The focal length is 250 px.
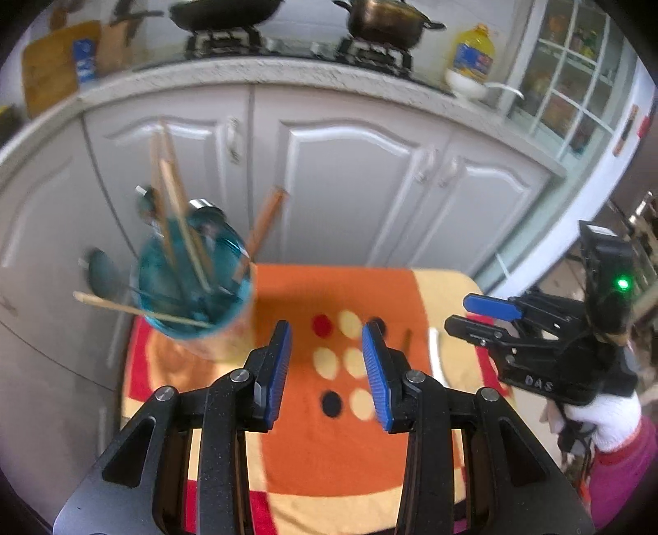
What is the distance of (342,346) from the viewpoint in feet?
1.07

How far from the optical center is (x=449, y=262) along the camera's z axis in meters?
0.89

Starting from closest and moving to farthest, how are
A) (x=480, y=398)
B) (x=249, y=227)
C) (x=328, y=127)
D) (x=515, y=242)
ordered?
(x=480, y=398) < (x=328, y=127) < (x=249, y=227) < (x=515, y=242)

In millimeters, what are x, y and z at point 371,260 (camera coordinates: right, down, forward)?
(156, -32, 844)

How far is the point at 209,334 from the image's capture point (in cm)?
19.4

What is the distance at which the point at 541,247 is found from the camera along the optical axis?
639 mm

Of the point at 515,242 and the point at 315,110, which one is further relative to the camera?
the point at 515,242

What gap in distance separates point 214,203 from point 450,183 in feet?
2.04

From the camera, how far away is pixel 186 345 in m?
0.21

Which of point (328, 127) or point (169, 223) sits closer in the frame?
point (169, 223)

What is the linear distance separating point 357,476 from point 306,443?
7.6 centimetres

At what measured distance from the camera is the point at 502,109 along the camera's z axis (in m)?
0.72

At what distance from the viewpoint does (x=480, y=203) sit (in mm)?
649

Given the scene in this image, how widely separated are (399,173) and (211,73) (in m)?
0.47

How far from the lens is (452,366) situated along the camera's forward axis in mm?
329

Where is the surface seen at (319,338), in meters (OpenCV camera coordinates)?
(-0.008, 0.092, 0.328)

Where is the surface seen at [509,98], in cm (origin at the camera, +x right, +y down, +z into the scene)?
(77.5, -72.0, 66.6)

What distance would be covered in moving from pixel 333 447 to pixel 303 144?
0.54m

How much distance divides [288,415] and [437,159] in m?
0.60

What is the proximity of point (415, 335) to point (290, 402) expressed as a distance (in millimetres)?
203

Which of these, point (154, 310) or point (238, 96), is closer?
point (154, 310)

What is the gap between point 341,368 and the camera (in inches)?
12.12

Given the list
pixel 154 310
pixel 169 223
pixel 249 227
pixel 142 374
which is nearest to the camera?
pixel 154 310
